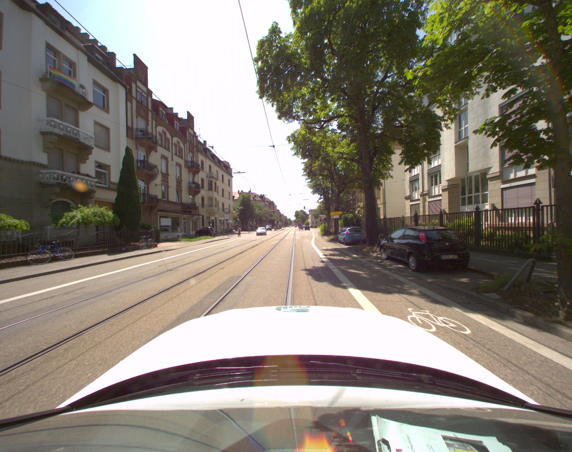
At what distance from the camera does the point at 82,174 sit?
1633 cm

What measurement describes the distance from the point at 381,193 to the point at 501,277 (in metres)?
33.5

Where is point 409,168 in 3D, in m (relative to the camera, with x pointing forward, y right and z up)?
(12.46, 6.95, 3.21)

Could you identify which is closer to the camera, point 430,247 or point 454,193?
point 430,247

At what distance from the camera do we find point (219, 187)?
162ft

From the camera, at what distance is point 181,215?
32.3 metres

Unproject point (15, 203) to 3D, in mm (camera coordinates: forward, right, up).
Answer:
(13309, -17037, 1293)

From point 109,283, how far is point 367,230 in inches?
472

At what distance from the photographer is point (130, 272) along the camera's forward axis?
746cm

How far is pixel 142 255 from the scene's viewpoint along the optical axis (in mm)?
12387

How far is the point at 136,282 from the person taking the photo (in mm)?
5947

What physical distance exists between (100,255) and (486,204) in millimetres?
26791

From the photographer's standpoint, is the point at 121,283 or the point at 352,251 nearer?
the point at 121,283

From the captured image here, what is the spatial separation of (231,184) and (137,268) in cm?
5228

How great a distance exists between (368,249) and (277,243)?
338 inches

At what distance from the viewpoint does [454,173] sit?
761 inches

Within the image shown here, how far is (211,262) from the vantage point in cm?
909

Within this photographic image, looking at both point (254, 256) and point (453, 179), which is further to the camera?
point (453, 179)

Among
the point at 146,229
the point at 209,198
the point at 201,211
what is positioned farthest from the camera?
the point at 209,198

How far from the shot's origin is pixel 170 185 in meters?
29.7

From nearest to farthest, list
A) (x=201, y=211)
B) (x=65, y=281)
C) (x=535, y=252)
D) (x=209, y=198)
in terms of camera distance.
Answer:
(x=65, y=281)
(x=535, y=252)
(x=201, y=211)
(x=209, y=198)

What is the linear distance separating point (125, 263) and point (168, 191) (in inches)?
892

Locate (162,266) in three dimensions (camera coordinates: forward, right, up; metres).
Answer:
(8.44, -5.03, -1.61)
